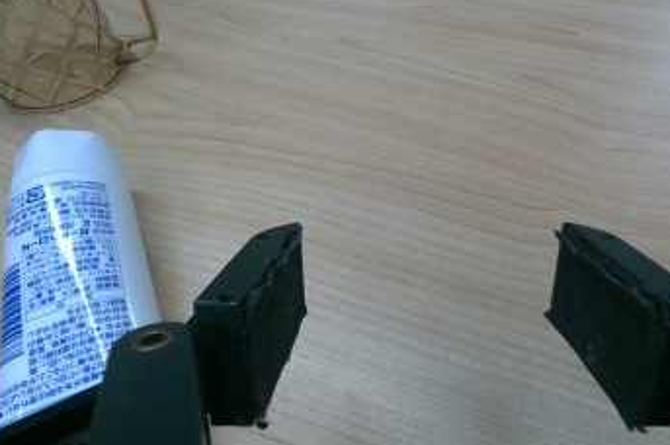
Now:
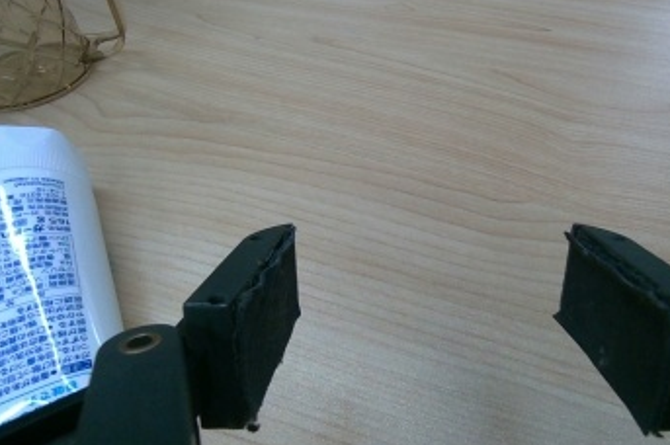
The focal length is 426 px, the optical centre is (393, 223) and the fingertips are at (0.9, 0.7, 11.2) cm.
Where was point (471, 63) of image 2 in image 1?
[500, 67]
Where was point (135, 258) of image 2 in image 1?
[172, 260]
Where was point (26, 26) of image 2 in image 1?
[64, 29]
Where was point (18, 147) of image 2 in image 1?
[63, 151]
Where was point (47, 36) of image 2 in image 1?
[83, 38]
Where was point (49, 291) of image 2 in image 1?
[96, 293]
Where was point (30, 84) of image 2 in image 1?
[66, 86]
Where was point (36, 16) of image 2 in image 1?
[74, 19]
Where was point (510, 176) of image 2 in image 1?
[541, 183]
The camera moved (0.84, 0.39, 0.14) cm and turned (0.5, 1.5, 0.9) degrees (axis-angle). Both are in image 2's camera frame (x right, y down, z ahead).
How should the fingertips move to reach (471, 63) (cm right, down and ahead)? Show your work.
In image 1: (500, 67)
Lens distortion: small
Corrected for the turn = (500, 67) rotated by (-0.5, -1.5, -0.9) degrees = (485, 71)
Shift in x = 485 - 471 = 14 px
Pixels from centre = 485 - 393 = 92 px
Depth = (focal length · move right - pixels from centre · move ahead) / shift = (426 · 0.84 - 92 · 0.14) / 14 = (357.84 - 12.88) / 14 = 344.96 / 14 = 24.6 cm
Right of the camera = (x - centre x) · depth / focal length = (471 - 393) · 24.6 / 426 = 4.5 cm
Down from the camera = (y - centre y) · depth / focal length = (63 - 223) · 24.6 / 426 = -9.2 cm
From the fingertips = (right, down, depth) - fingertips = (4.5, -9.2, 24.6) - (0.9, 0.7, 11.2) = (3.6, -9.9, 13.4) cm
Between the fingers? no
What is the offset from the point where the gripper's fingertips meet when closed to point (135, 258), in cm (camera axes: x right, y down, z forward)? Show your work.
In image 1: (172, 260)
Lens distortion: small
Corrected for the turn = (172, 260) rotated by (-0.5, -1.5, -0.9) degrees = (158, 268)
Shift in x = 158 - 135 = 23 px
Pixels from centre = 158 - 393 = -235 px
Depth = (focal length · move right - pixels from centre · move ahead) / shift = (426 · 0.84 - (-235) · 0.14) / 23 = (357.84 - (-32.9)) / 23 = 390.74 / 23 = 17.0 cm
Right of the camera = (x - centre x) · depth / focal length = (135 - 393) · 17.0 / 426 = -10.3 cm
Down from the camera = (y - centre y) · depth / focal length = (258 - 223) · 17.0 / 426 = 1.4 cm
From the fingertips = (right, down, depth) - fingertips = (-10.3, 1.4, 17.0) - (0.9, 0.7, 11.2) = (-11.2, 0.7, 5.8) cm
Between the fingers? no
